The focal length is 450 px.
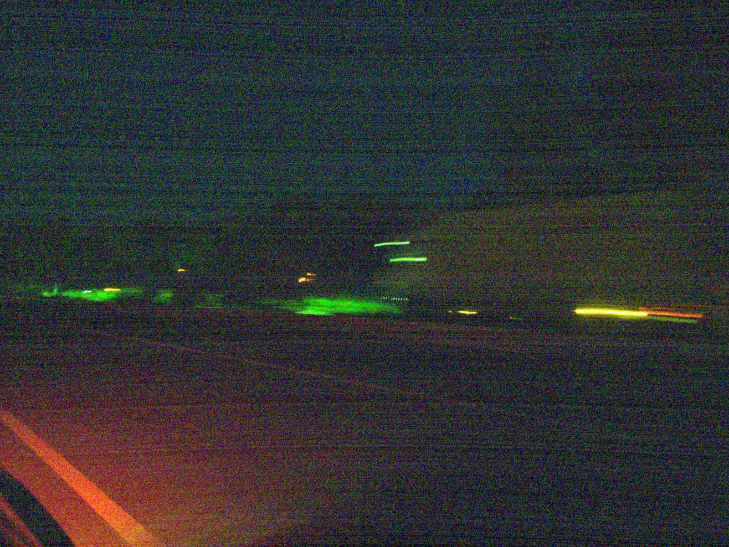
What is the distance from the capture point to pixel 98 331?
14.1 metres

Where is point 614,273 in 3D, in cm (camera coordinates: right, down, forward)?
(679, 0, 1208)

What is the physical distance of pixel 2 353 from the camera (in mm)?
10099

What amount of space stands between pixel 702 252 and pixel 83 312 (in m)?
20.6

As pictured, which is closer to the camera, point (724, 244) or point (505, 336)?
point (505, 336)

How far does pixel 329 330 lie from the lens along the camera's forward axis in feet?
27.8

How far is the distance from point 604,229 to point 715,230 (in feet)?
8.18

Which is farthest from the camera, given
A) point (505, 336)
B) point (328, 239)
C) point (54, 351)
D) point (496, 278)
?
point (328, 239)

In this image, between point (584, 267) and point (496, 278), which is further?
point (496, 278)

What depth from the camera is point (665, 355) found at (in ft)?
15.7

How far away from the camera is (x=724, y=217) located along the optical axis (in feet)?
34.2

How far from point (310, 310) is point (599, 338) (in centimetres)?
643

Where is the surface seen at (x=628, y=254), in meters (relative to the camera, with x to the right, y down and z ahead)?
(7.03, -0.50, 11.83)

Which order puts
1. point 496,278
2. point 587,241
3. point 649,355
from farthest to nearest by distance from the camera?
point 496,278, point 587,241, point 649,355

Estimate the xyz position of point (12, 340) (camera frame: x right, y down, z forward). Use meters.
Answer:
(-9.24, 1.71, 12.32)

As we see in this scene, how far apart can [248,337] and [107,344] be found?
3.31 m

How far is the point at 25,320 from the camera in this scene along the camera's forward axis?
61.9 ft

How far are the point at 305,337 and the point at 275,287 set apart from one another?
1.89 m

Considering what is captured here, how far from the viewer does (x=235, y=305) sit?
35.4 ft

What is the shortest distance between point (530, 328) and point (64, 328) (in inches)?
583

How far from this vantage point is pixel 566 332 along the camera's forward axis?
18.0 ft

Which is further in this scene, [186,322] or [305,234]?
[305,234]

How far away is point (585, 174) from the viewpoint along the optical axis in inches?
1104
